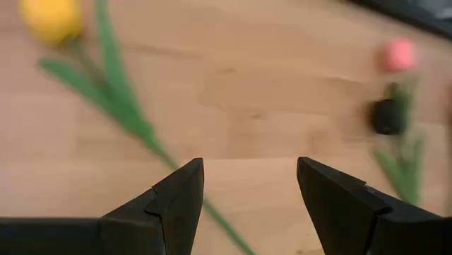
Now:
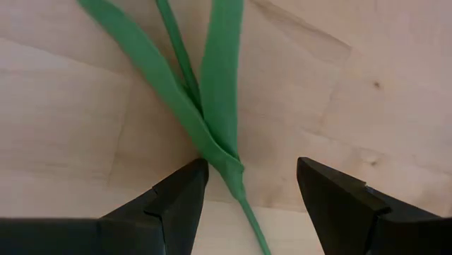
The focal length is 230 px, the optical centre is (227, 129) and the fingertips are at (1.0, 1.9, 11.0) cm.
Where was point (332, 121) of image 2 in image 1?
[207, 96]
